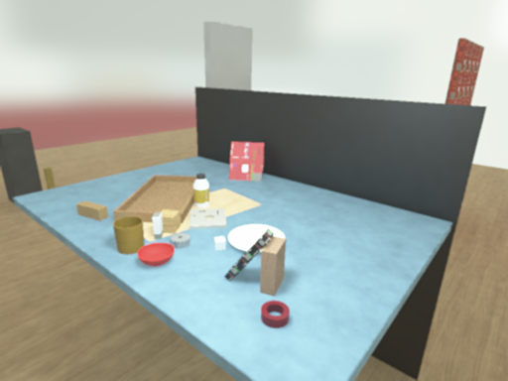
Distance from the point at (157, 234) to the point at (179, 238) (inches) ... 3
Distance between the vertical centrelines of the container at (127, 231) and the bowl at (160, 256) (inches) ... 4
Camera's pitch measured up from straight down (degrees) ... 70
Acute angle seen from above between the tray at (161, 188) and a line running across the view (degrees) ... 87
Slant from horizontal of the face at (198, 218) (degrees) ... 0
